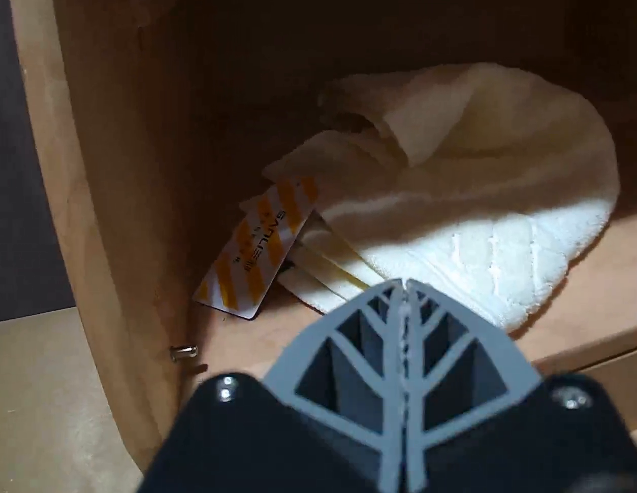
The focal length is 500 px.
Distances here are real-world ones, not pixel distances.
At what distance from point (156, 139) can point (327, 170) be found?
4.46 inches

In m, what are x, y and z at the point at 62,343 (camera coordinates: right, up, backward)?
(-0.245, -0.096, -0.501)

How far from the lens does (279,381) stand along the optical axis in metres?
0.093

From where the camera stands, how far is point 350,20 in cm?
43.0

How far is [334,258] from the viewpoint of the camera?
0.260 meters

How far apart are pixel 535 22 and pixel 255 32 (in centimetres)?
28.0

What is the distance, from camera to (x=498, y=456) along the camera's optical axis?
0.218 ft

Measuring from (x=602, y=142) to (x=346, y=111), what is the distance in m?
0.185

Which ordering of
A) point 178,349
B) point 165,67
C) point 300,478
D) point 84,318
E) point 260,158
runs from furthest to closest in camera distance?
point 260,158 > point 165,67 > point 178,349 > point 84,318 > point 300,478

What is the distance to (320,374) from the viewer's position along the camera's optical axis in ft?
0.326

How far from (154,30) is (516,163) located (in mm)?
219

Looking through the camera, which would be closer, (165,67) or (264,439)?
(264,439)

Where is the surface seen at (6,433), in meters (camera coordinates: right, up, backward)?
(-0.260, -0.159, -0.422)

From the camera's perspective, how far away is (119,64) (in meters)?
0.202

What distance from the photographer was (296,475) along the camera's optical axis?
6.9cm

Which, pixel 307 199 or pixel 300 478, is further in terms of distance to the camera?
pixel 307 199

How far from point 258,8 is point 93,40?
28.0 centimetres

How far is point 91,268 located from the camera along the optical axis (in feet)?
0.540

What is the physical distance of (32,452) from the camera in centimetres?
40.4

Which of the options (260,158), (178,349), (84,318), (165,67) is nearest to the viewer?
(84,318)

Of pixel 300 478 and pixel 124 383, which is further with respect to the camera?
pixel 124 383

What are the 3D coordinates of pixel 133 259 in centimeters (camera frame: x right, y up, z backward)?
(-6.7, -0.6, -18.9)

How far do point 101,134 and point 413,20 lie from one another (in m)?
0.350
